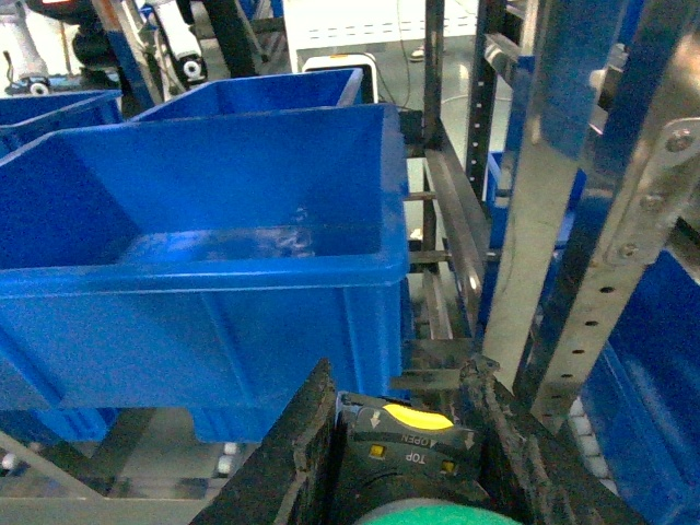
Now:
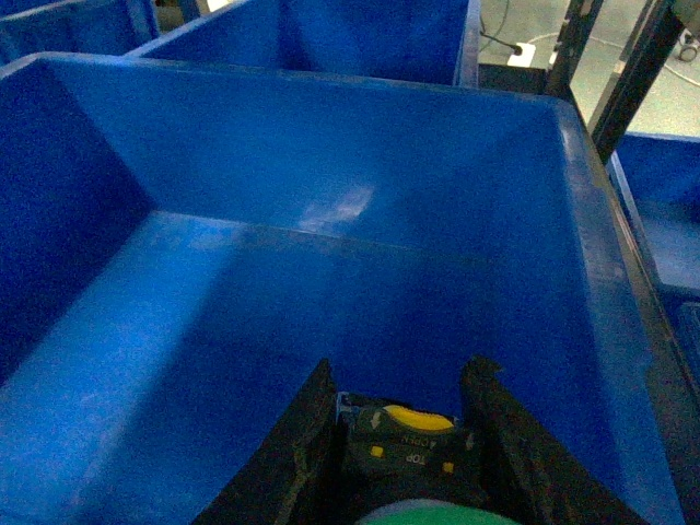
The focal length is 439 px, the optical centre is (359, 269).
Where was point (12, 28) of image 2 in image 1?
[17, 131]
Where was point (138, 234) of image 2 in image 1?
[129, 250]
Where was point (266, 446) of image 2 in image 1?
on the gripper
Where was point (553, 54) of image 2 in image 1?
[423, 99]
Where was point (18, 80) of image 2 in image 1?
[43, 148]
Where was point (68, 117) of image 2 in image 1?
[75, 171]
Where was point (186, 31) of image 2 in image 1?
[150, 112]
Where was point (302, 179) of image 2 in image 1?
[243, 188]
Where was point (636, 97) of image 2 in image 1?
[487, 119]
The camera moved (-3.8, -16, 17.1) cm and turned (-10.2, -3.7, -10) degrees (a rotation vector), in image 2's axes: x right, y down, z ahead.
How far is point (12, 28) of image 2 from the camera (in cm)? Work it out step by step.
Match in image 1: (17, 131)
Lens distortion: small
Corrected for the turn = (17, 131) rotated by (10.2, 3.7, 10) degrees = (70, -11)
Shift in x = 70 - 12 = 58 px
Pixels from centre = 70 - 359 = -289 px
Depth = (focal length * move right - pixels from centre * move ahead) / shift = (439 * (-3.8) - (-289) * 17.1) / 58 = (-1668.2 - (-4941.9)) / 58 = 3273.7 / 58 = 56.4 cm
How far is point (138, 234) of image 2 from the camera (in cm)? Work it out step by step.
Match in image 1: (129, 250)
Lens distortion: small
Corrected for the turn = (129, 250) rotated by (10.2, 3.7, 10) degrees = (171, 135)
Shift in y = 135 - 234 = -99 px
Pixels from centre = 135 - 269 = -134 px
Depth = (focal length * move down - pixels from centre * move ahead) / shift = (439 * (-16) - (-134) * 17.1) / (-99) = (-7024 - (-2291.4)) / (-99) = -4732.6 / (-99) = 47.8 cm
